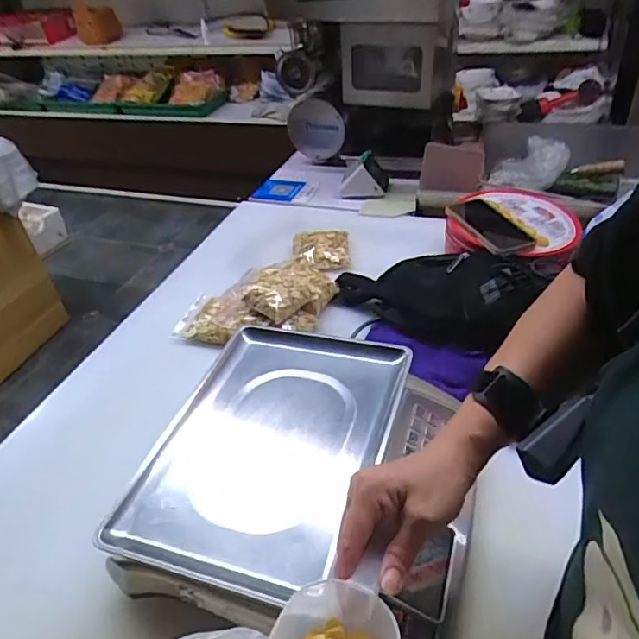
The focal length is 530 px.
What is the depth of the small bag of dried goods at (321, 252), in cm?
106.5
